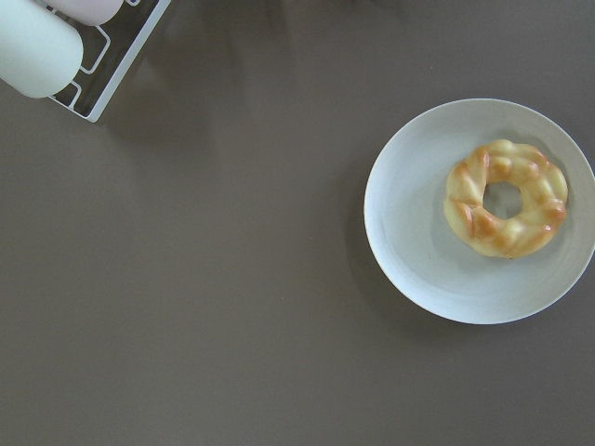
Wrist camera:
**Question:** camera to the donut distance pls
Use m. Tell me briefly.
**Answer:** Estimated at 0.379m.

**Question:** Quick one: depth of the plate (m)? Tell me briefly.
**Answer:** Roughly 0.395m from the viewpoint.

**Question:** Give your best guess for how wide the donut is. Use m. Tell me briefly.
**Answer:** Looks like 0.100m.

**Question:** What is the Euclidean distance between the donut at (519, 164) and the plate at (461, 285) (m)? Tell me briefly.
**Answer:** Straight line: 0.118m.

